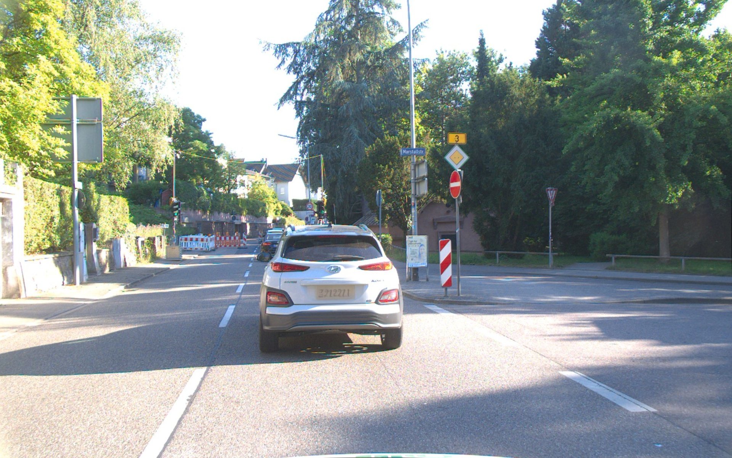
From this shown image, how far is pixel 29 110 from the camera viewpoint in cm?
1719

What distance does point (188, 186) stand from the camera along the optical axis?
215ft

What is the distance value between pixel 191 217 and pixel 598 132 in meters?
49.5

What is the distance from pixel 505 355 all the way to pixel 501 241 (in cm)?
2234

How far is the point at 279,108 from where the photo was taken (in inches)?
2313

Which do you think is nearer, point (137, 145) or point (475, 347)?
point (475, 347)

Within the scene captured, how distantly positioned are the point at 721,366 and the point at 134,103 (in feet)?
79.3

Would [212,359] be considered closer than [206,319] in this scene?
Yes

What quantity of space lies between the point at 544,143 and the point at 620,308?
48.8ft

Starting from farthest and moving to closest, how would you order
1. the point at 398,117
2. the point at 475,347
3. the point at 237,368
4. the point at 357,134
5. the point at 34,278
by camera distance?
the point at 398,117
the point at 357,134
the point at 34,278
the point at 475,347
the point at 237,368

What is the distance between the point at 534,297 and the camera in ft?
46.0

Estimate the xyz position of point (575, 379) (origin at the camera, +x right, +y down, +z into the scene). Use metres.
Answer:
(2.07, 1.50, 6.27)

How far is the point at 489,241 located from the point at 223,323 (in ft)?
69.2

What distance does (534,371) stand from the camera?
22.0 feet

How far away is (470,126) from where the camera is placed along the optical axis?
2874cm

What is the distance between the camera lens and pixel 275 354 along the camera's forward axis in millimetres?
7206

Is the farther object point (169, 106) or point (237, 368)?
point (169, 106)

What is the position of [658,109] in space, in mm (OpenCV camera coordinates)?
(11379, -4379, 24487)

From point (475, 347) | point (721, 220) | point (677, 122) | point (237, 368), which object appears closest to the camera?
point (237, 368)

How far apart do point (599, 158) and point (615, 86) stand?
349 centimetres

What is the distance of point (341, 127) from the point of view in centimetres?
6216

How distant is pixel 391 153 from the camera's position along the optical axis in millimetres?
35125

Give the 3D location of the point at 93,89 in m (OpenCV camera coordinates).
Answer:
(-9.34, -4.35, 20.65)
